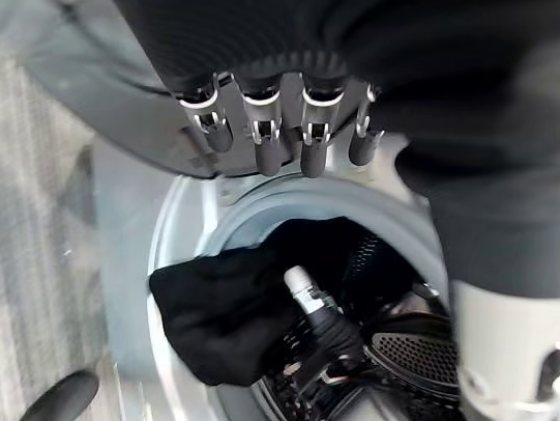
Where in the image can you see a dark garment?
(224, 314)

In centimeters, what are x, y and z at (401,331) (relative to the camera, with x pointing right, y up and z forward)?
(26.1, -26.0, 66.7)

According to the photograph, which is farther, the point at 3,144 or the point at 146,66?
the point at 3,144

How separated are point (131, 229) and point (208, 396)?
25.7 centimetres

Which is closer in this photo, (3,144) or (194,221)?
(194,221)

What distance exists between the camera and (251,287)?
1.160 feet

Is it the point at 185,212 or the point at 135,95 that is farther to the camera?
the point at 185,212

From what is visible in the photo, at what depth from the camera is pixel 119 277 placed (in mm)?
514

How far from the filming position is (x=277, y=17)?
0.221 feet

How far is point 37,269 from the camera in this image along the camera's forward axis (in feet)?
1.680

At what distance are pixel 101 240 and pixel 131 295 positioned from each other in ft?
0.399

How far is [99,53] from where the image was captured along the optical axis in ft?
0.965

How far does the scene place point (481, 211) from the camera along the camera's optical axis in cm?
6.1

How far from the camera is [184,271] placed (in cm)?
37.1

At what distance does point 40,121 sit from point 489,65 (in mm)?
638

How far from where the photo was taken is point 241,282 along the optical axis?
355 mm

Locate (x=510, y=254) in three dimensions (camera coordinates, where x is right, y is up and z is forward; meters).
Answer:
(0.047, -0.009, 0.063)
